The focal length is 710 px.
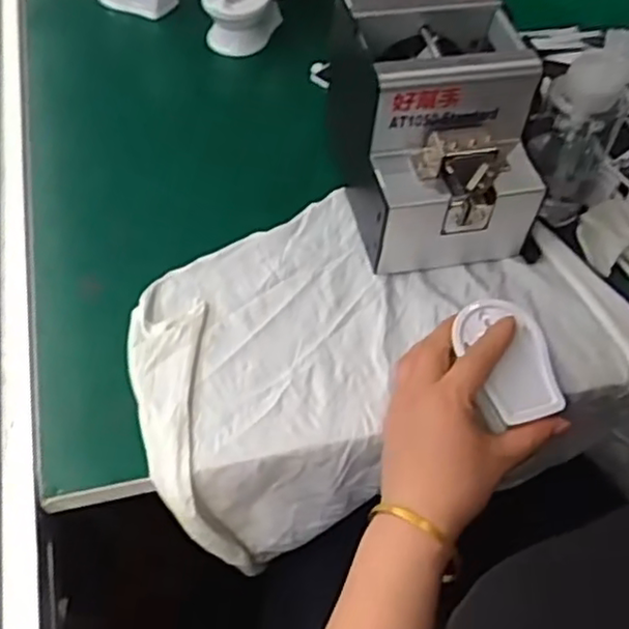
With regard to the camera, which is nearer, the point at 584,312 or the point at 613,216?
the point at 584,312

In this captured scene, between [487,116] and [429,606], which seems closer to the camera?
[429,606]

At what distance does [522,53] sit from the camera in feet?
1.696

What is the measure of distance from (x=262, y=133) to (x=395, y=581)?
51.2 centimetres

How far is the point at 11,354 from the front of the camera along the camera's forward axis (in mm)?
516

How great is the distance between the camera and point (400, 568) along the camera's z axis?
41.2 centimetres

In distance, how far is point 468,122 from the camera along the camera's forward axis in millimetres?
536

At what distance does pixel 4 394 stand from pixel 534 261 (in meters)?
0.420

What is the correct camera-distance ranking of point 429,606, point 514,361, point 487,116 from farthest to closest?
1. point 487,116
2. point 514,361
3. point 429,606

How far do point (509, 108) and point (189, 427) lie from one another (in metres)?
0.329

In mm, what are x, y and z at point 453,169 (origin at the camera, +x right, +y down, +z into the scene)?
(100, -104, 516)

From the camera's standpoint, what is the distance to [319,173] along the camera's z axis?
837mm

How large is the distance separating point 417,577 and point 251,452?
13.8 cm

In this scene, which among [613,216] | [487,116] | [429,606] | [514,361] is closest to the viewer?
[429,606]

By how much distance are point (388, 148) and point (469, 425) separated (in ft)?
0.711

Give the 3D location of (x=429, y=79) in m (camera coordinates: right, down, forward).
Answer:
(0.081, -0.165, 0.504)

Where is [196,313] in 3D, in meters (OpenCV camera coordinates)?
(-0.089, -0.001, 0.534)

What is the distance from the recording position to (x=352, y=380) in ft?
1.679

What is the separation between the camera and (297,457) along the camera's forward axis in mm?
487

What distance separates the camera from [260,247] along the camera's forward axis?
580 millimetres

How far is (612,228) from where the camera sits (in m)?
0.593

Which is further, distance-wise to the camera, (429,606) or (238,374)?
(238,374)

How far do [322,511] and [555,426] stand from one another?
0.620 ft
